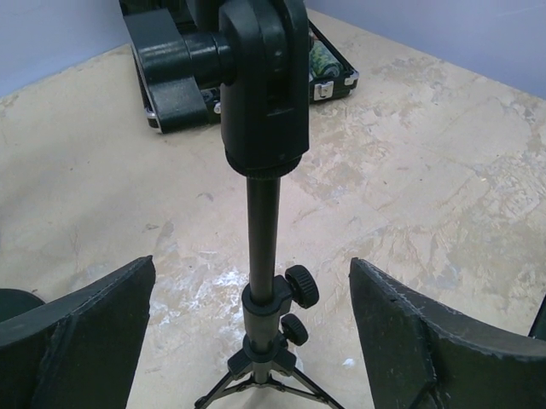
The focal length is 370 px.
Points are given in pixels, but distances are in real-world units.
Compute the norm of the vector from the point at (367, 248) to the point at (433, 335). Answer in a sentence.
As the crow flies, the point at (367, 248) to the point at (433, 335) is 31.3cm.

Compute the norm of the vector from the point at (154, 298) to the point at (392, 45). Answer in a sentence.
As the crow flies, the point at (154, 298) to the point at (392, 45) is 58.5cm.

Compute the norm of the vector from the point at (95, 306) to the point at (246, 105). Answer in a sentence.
As the crow flies, the point at (95, 306) to the point at (246, 105) is 6.7cm.

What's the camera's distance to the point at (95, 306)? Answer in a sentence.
From the viewpoint of this photo, the point at (95, 306) is 9.7cm away.

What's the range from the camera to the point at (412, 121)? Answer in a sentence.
Along the camera's viewing axis, the point at (412, 121) is 51.7cm out.

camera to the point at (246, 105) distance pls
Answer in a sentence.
Relative to the camera, the point at (246, 105) sits at a depth of 7.8cm.

